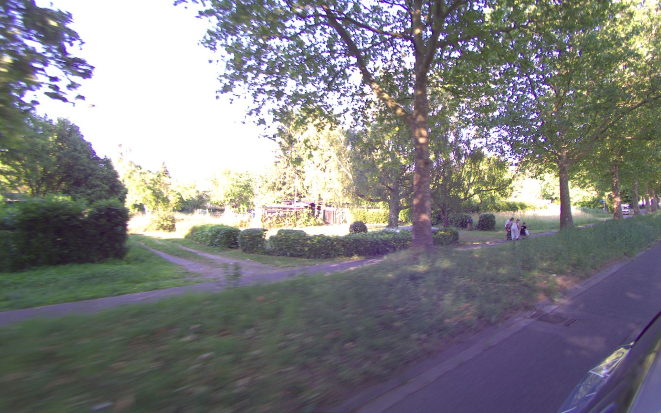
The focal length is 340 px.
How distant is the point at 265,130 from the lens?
10152mm

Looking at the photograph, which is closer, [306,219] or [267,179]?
[306,219]

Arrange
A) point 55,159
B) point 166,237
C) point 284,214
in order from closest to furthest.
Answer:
point 166,237
point 284,214
point 55,159

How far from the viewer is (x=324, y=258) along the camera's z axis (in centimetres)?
1510

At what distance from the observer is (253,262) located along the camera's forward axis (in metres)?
14.4

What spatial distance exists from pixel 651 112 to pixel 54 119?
5318 centimetres

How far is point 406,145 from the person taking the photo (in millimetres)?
13538

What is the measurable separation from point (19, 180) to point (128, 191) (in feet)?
36.9

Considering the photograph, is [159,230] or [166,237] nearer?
[166,237]

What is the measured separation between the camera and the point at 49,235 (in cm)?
1248

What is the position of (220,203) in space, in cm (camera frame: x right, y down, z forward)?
(-1339, 9, 4326)

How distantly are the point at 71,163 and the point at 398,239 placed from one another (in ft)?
119

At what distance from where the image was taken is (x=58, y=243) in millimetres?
12876

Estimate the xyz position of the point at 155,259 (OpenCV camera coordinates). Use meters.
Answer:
(-7.32, 2.36, 14.66)

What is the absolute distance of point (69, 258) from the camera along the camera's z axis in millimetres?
12835

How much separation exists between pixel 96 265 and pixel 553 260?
1436 cm

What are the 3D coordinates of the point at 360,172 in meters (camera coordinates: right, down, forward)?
(2.01, -1.67, 19.82)

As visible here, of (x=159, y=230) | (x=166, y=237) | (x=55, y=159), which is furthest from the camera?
(x=55, y=159)

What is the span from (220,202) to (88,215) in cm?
3050

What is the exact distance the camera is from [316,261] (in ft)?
47.6

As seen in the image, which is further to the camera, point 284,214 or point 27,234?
point 284,214

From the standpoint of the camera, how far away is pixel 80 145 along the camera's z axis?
3680 cm

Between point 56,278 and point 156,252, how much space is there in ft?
21.3
